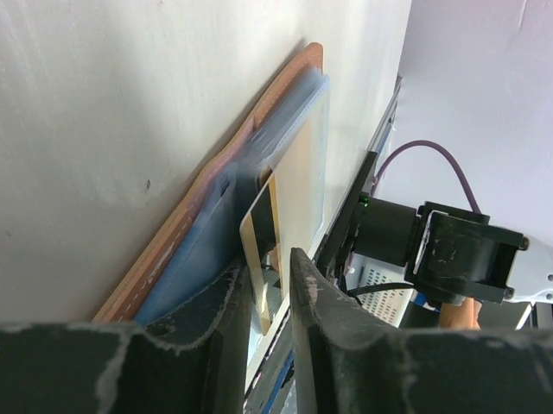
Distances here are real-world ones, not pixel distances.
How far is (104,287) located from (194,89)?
0.166ft

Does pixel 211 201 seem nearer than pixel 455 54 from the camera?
Yes

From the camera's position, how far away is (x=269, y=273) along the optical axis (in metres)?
0.146

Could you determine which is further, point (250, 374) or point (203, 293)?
point (250, 374)

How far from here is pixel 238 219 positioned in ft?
0.394

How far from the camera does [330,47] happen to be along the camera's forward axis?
0.189 meters

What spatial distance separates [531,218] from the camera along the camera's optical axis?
0.653 m

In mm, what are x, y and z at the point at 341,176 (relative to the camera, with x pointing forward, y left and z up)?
(320, -56, 26)

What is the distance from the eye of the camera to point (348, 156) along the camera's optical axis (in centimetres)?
32.5

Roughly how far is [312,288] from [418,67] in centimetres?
57.4

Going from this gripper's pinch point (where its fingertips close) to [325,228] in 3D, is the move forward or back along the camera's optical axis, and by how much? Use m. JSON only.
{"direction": "forward", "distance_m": 0.165}

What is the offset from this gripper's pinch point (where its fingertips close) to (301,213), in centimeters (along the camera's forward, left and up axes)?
(2.5, -1.5, 1.6)

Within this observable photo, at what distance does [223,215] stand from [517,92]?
1.952 ft

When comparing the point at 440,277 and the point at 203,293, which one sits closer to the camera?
the point at 203,293

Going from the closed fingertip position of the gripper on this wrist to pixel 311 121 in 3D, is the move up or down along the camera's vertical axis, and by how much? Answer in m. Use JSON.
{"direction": "up", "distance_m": 0.053}

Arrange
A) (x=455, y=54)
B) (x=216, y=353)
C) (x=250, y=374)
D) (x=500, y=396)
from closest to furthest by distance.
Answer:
(x=500, y=396) < (x=216, y=353) < (x=250, y=374) < (x=455, y=54)

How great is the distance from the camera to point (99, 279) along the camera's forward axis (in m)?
0.077

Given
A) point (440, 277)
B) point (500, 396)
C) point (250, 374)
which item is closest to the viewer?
point (500, 396)

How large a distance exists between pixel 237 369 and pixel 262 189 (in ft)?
0.173

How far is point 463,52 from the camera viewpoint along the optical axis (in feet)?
1.772

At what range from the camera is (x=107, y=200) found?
7.4 centimetres

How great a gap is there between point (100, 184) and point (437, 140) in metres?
0.653

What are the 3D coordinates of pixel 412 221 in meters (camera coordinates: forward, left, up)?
(0.366, -0.133, -0.014)

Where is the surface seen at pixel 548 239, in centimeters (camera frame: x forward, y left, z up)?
(66.4, -48.5, -5.8)

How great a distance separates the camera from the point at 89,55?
0.206ft

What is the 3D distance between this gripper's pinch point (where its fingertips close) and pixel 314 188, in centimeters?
5.5

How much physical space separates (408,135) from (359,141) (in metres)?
0.339
